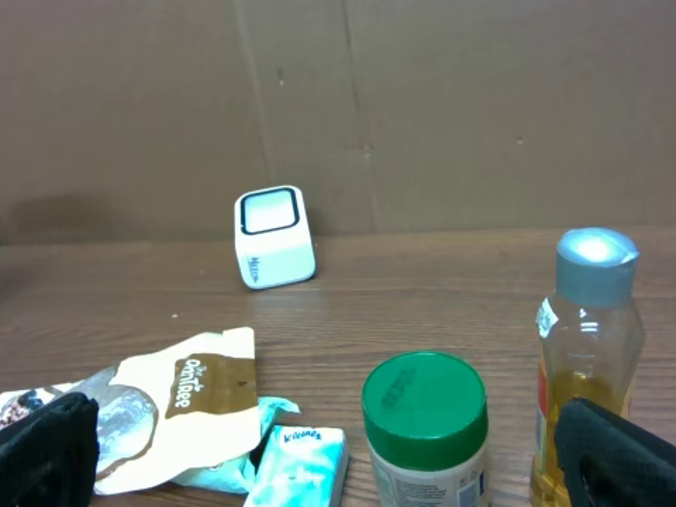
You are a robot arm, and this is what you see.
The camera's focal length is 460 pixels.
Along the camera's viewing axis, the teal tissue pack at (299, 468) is 28 cm out.
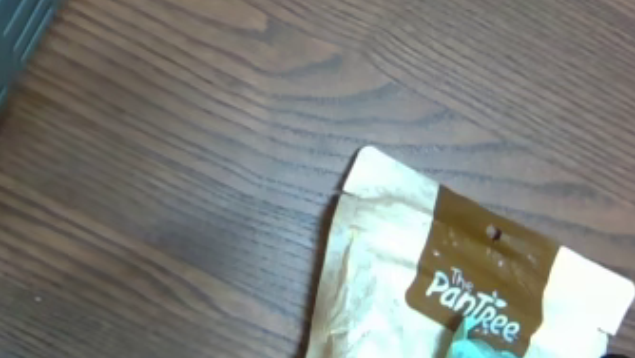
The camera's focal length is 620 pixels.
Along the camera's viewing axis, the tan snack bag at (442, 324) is 28 cm out.
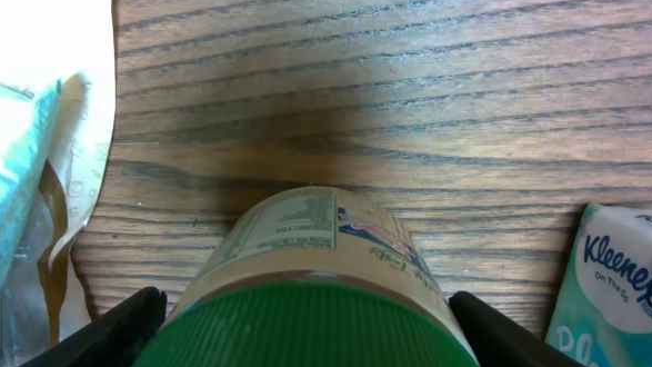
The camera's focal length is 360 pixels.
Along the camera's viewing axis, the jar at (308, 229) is 8 cm out.
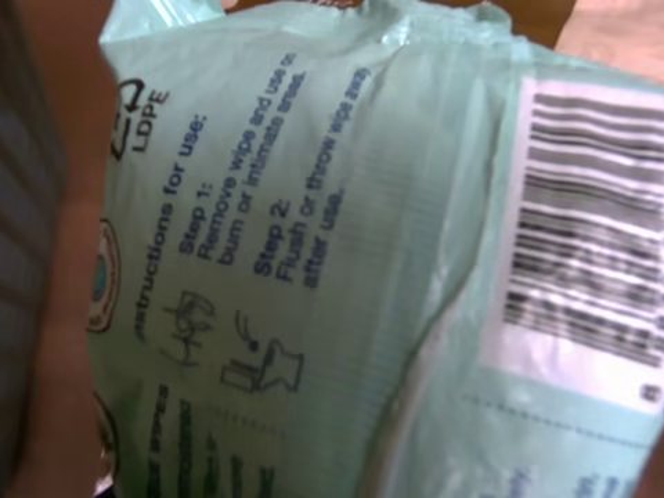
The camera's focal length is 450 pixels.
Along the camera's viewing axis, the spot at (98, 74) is 47 cm out.
